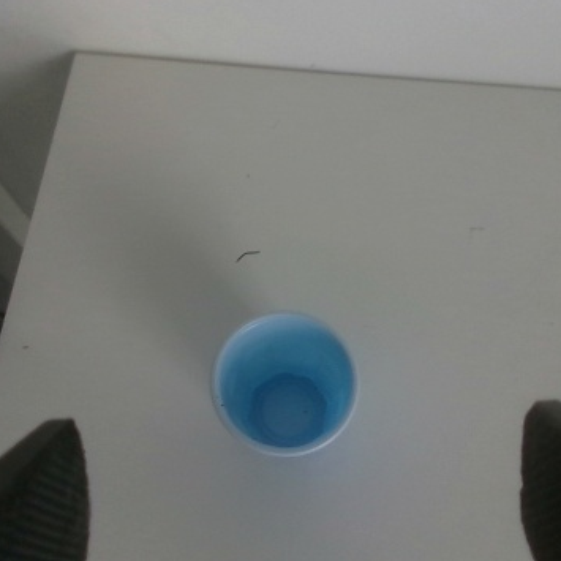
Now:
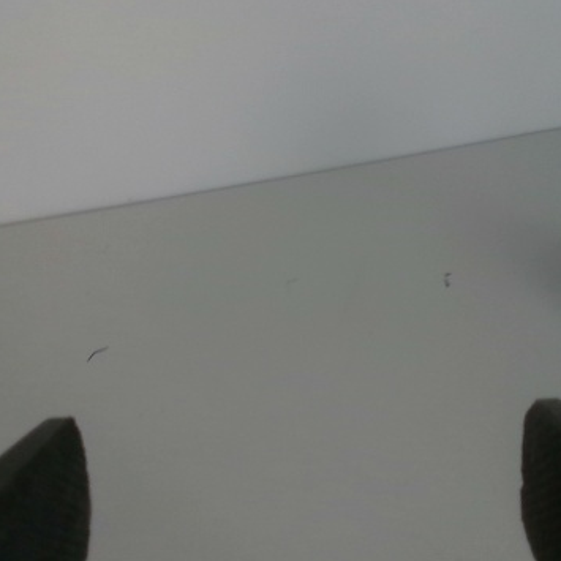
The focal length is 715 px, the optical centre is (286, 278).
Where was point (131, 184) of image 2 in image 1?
[323, 50]
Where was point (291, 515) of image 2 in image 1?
[418, 509]
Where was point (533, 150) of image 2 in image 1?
out of view
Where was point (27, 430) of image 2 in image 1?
[164, 324]
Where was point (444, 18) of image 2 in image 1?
out of view
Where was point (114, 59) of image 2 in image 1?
out of view
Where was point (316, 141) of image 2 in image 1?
[557, 56]
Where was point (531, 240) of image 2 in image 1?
out of view
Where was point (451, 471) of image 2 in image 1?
out of view
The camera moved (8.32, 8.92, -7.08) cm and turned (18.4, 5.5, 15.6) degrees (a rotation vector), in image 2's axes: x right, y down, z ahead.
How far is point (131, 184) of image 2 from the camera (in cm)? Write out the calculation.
Same point in image 1: (323, 50)
Lens distortion: small
Without the rotation = (323, 50) rotated by (-18.4, -5.5, -15.6) degrees = (225, 292)
Shift in y = 292 - 184 = 108 px
Pixels from centre = 292 - 278 = 14 px
Depth = (focal length × move down - pixels from centre × move ahead) / shift = (715 × 8.92 - 14 × (-7.08)) / 108 = (6377.8 - (-99.12)) / 108 = 6476.92 / 108 = 60.0 cm
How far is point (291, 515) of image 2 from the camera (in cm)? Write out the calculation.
Same point in image 1: (418, 509)
Lens distortion: small
Without the rotation = (418, 509) rotated by (-18.4, -5.5, -15.6) degrees = (464, 747)
Shift in y = 747 - 515 = 232 px
Pixels from centre = 747 - 278 = 469 px
Depth = (focal length × move down - pixels from centre × move ahead) / shift = (715 × 8.92 - 469 × (-7.08)) / 232 = (6377.8 - (-3320.52)) / 232 = 9698.32 / 232 = 41.8 cm
